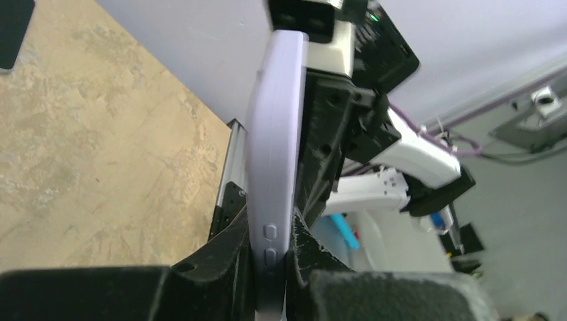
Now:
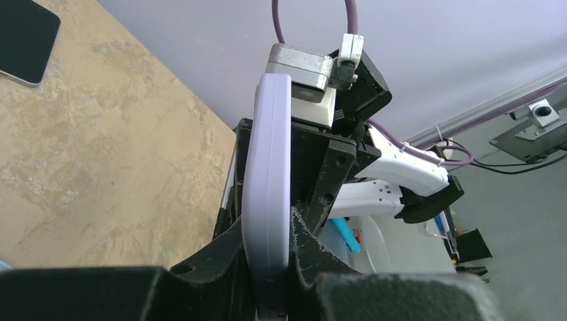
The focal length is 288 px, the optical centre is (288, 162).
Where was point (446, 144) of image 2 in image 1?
[447, 135]
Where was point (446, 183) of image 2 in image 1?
[459, 173]
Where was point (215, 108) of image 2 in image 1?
[208, 101]
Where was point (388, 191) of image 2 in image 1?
[393, 184]
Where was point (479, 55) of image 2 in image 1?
[482, 43]
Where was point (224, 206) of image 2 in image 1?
[220, 204]
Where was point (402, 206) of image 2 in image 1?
[408, 199]
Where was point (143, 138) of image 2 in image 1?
[131, 131]
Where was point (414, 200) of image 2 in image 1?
[422, 193]
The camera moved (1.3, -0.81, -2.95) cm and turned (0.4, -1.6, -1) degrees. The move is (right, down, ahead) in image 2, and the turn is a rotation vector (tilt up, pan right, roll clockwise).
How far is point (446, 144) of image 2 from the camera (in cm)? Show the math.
In image 1: (447, 135)
Lens distortion: small
Corrected for the turn = (447, 135) rotated by (-0.4, 1.6, 1) degrees = (458, 140)
Shift in x = 458 − 446 = 12 px
Pixels from centre = 458 − 288 = 170 px
Depth = (focal length × move right − pixels from centre × move ahead) ÷ shift = (288 × 1.3 − 170 × (-2.95)) ÷ 12 = (374.4 − (-501.5)) ÷ 12 = 875.9 ÷ 12 = 73.0 cm
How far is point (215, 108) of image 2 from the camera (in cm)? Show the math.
In image 1: (208, 101)
Lens distortion: small
Corrected for the turn = (208, 101) rotated by (-0.4, 1.6, 1) degrees = (218, 102)
Shift in y = 102 − 108 = -6 px, too small to triangulate
Estimated depth ≈ 72.3 cm
